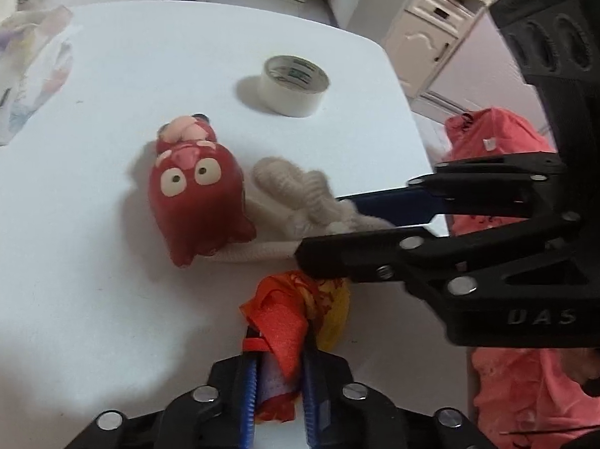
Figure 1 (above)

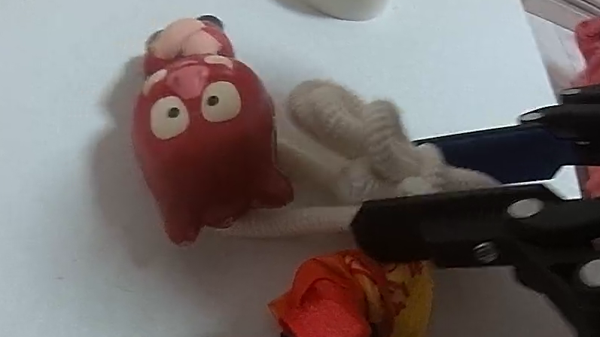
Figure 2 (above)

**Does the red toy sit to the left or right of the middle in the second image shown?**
left

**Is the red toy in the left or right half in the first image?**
left

